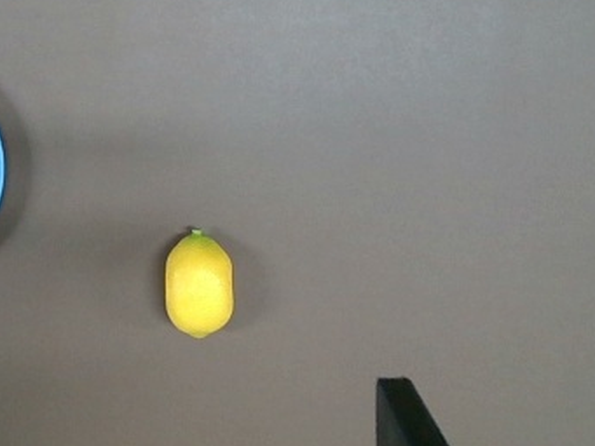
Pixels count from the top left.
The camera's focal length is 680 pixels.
<question>Under 20 centimetres from my fingertips to the lemon? Return a boolean.</question>
<answer>False</answer>
